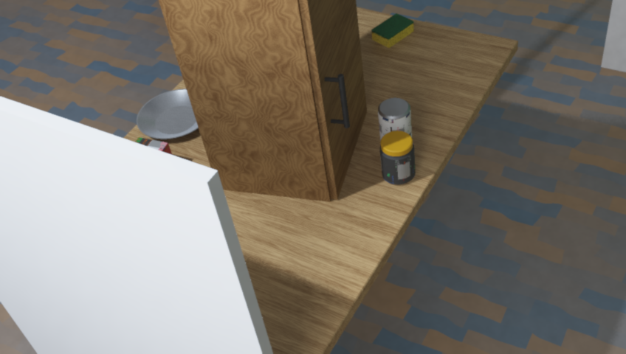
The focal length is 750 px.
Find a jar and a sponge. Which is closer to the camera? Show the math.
Jar: pixel (397, 157), depth ≈ 148.2 cm
Sponge: pixel (393, 30), depth ≈ 187.0 cm
Comparison: 148.2 < 187.0
Answer: jar
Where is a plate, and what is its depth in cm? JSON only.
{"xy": [167, 116], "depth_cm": 178.8}
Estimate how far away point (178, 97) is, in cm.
181.7
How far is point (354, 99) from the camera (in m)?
1.582
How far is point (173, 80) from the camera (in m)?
3.338
